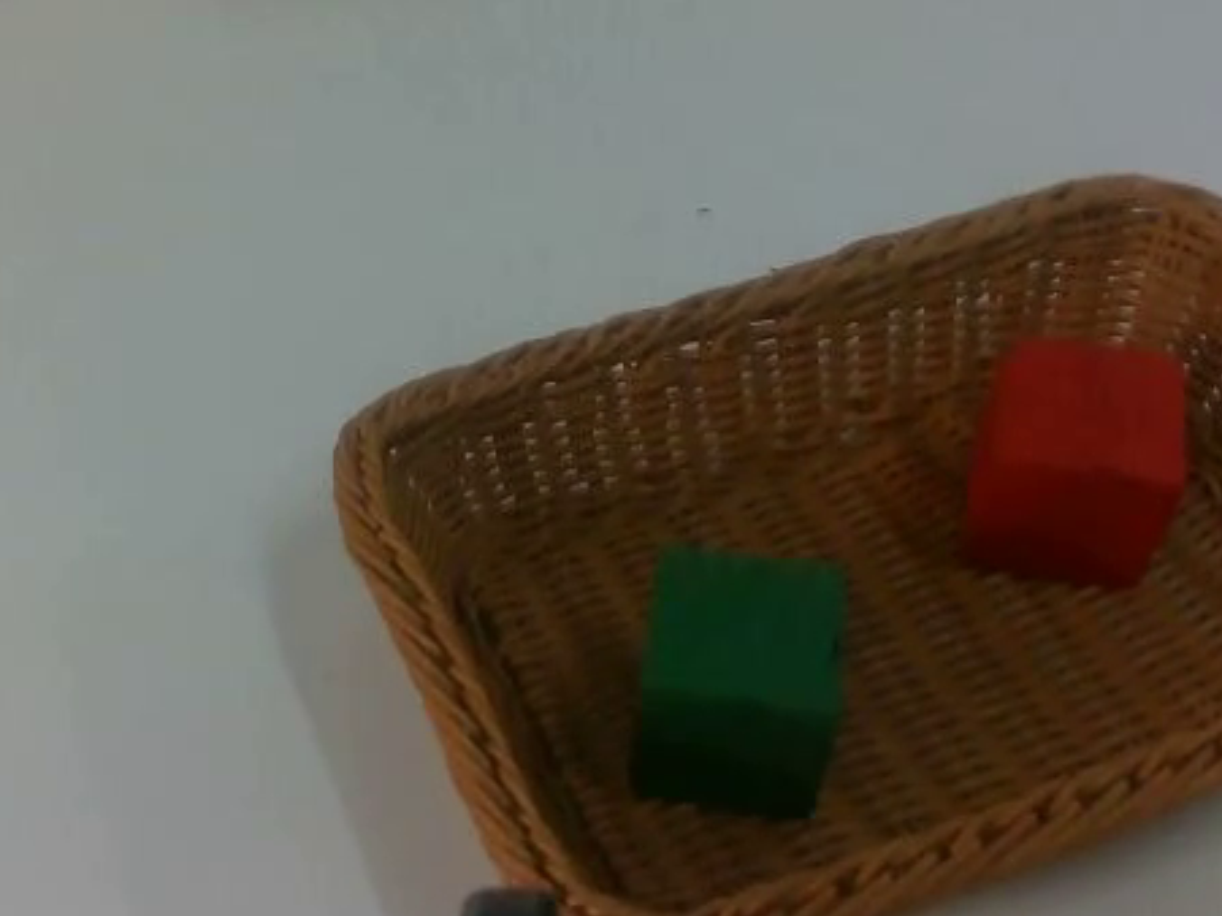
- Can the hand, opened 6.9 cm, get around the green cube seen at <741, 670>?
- yes
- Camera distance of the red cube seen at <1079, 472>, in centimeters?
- From the viewpoint of this photo, the red cube seen at <1079, 472> is 45.2 cm away.
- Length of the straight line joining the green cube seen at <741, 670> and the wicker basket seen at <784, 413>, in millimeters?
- The actual distance between the green cube seen at <741, 670> and the wicker basket seen at <784, 413> is close to 131 mm.
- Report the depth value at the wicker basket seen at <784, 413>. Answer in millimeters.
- The wicker basket seen at <784, 413> has a depth from the camera of 515 mm.
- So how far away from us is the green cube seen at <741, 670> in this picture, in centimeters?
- The distance between the lens and the green cube seen at <741, 670> is 40.9 cm.
